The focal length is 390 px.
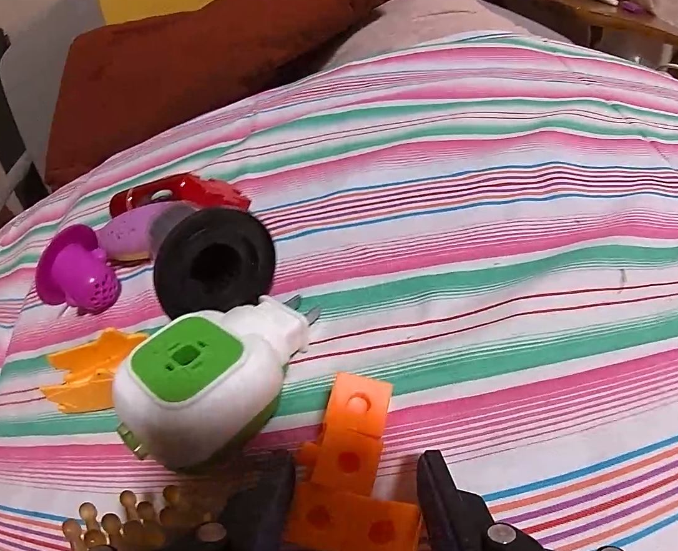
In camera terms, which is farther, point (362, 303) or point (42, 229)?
point (42, 229)

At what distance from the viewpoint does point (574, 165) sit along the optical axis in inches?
8.43

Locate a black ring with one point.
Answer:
[215,263]

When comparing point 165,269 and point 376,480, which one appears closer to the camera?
point 376,480

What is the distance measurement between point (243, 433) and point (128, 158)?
13.81 inches

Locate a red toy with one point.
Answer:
(183, 195)

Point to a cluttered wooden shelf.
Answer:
[638,22]

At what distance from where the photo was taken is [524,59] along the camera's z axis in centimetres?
33.3

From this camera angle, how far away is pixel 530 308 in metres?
0.15

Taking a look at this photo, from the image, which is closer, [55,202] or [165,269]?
[165,269]

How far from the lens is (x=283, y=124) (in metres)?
0.30

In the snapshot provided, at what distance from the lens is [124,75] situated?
405 mm

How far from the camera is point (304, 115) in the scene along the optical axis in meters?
0.30

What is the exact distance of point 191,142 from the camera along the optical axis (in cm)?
32.5

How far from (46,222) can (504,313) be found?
1.435 ft

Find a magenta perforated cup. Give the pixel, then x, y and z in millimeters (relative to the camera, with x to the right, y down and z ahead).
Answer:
(75, 273), at (-156, -10, 191)

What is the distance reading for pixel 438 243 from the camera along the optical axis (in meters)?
0.19

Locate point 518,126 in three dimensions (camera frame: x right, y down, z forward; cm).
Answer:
(12.9, -11.8, 25.0)

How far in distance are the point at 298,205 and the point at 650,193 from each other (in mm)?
230

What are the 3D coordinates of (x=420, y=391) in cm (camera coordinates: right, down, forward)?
(3.1, 4.3, 13.8)

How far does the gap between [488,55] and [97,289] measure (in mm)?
408
